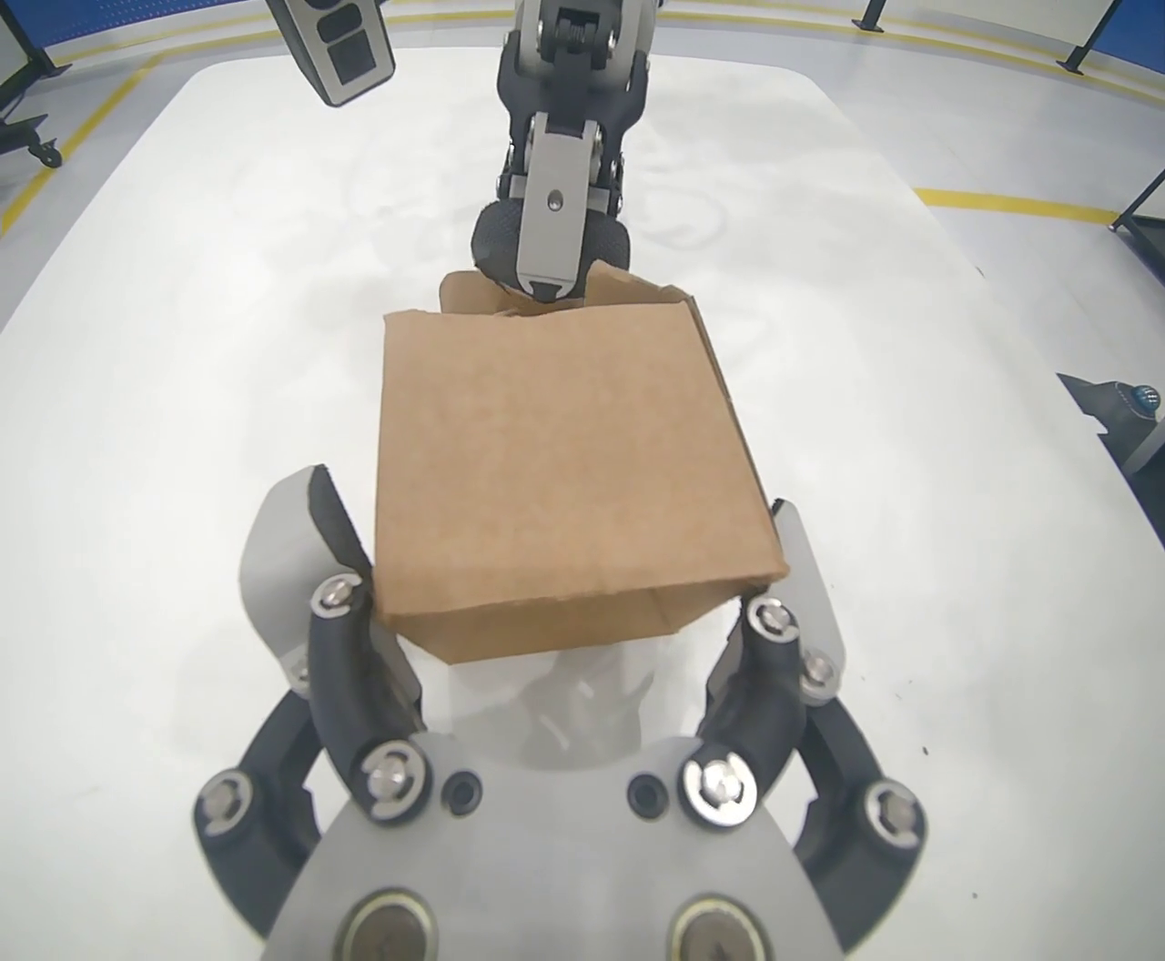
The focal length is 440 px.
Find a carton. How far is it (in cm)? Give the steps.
Pixel: (536, 410)
Opposite edges: (377, 489), (755, 473)
Span in the image = sqrt((755 - 377)^2 + (489 - 473)^2) = 378 px
Physical span ≈ 7.8 cm
Depth = focal length * physical span / span in the image = 440 * 7.8 / 378 = 9.1 cm
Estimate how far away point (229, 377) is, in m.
0.199
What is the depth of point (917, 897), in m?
0.120
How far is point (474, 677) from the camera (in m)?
0.145
